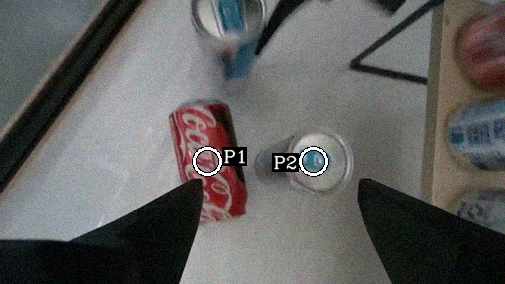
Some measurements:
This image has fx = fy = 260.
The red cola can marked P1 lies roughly 6 inches from the fingertips.
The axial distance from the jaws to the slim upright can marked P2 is 3 inches.
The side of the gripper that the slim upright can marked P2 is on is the right.
